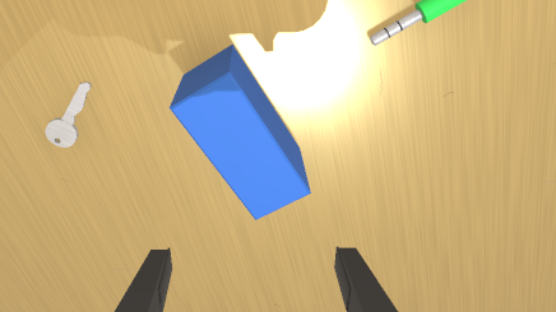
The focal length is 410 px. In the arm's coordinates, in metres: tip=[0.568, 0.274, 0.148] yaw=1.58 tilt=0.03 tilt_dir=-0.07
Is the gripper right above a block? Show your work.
Block: pixel (241, 133)
Where the gripper would land: (250, 141)
Error right in the picture ≈ -0.004 m
Error up in the picture ≈ 0.005 m
Picture right, in the arm's axes = (cos(yaw), sin(yaw)) = (cos(1.58), sin(1.58)) = (-0.009, 1.000)
Picture up, in the arm's axes = (-sin(yaw), cos(yaw)) = (-1.000, -0.009)
Move = error right × picture right + error up × picture up = -0.004 × (-0.009, 1.000) + 0.005 × (-1.000, -0.009) = (-0.005, -0.004) m
New position = tip + move = (0.568, 0.274) + (-0.005, -0.004) = (0.563, 0.270) m
Distance to move = √((-0.005)² + (-0.004)²) = 0.006 m
Lined up (within 0.02 m)? 0.006 < 0.02, so yes
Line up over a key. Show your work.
Key: pixel (68, 120)
Where the gripper would land: (250, 141)
Error right in the picture ≈ -0.118 m
Error up in the picture ≈ -0.011 m (measured in the arm's xy plane; from this camera angle, the point appears above the landing spot)
Picture right, in the arm's axes = (cos(yaw), sin(yaw)) = (cos(1.58), sin(1.58)) = (-0.009, 1.000)
Picture up, in the arm's axes = (-sin(yaw), cos(yaw)) = (-1.000, -0.009)
Move = error right × picture right + error up × picture up = -0.118 × (-0.009, 1.000) + (-0.011) × (-1.000, -0.009) = (0.012, -0.118) m
New position = tip + move = (0.568, 0.274) + (0.012, -0.118) = (0.580, 0.156) m
Distance to move = √(0.012² + (-0.118)²) = 0.119 m
Lined up before moving (within 0.02 m)? 0.119 ≥ 0.02, so no
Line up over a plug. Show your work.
Plug: pixel (438, 4)
Where the gripper would land: (250, 141)
Error right in the picture ≈ 0.104 m
Error up in the picture ≈ 0.061 m
Picture right, in the arm's axes = (cos(yaw), sin(yaw)) = (cos(1.58), sin(1.58)) = (-0.009, 1.000)
Picture up, in the arm's axes = (-sin(yaw), cos(yaw)) = (-1.000, -0.009)
Move = error right × picture right + error up × picture up = 0.104 × (-0.009, 1.000) + 0.061 × (-1.000, -0.009) = (-0.062, 0.103) m
New position = tip + move = (0.568, 0.274) + (-0.062, 0.103) = (0.506, 0.377) m
Distance to move = √((-0.062)² + 0.103²) = 0.120 m
Lined up before moving (within 0.02 m)? 0.120 ≥ 0.02, so no
